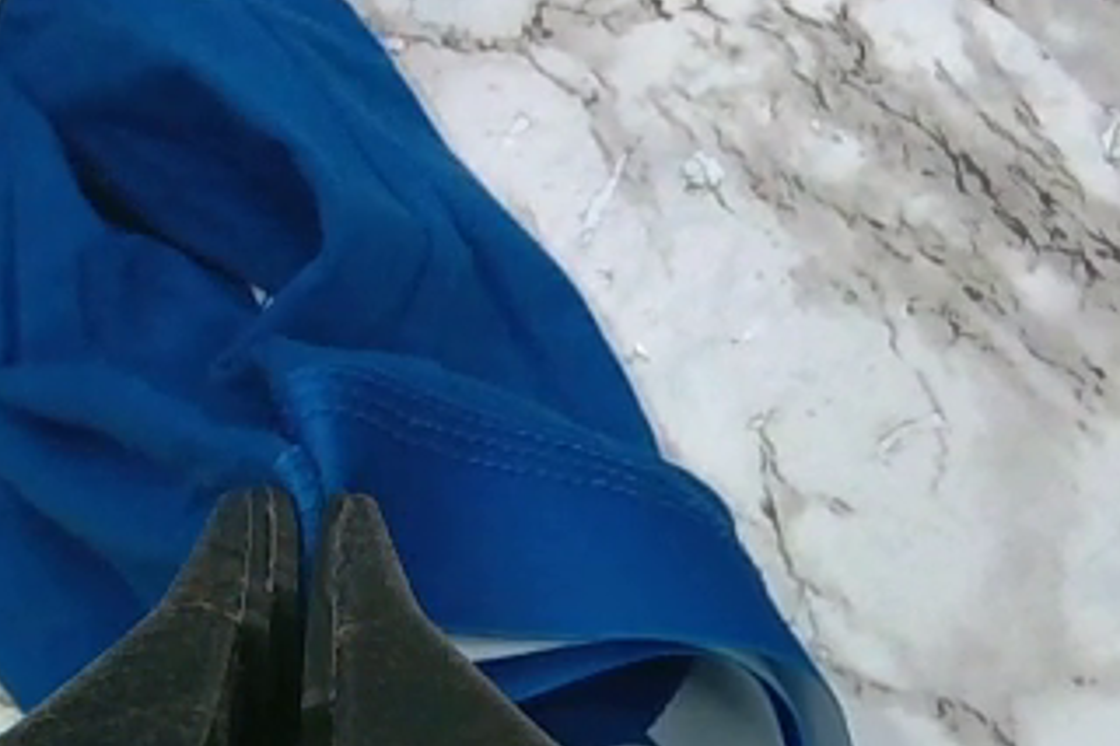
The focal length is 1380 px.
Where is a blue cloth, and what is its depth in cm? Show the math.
Location: (152, 260)
Edges: (0, 674), (537, 246)
Apparent size = √((537 − 0)² + (674 − 246)²) = 687 px
Physical size ≈ 10.9 cm
Distance = focal length × physical size ÷ apparent size = 1380 × 10.9 ÷ 687 = 21.9 cm
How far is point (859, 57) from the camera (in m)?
0.24
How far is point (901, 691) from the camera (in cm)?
19.5
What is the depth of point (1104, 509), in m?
0.20
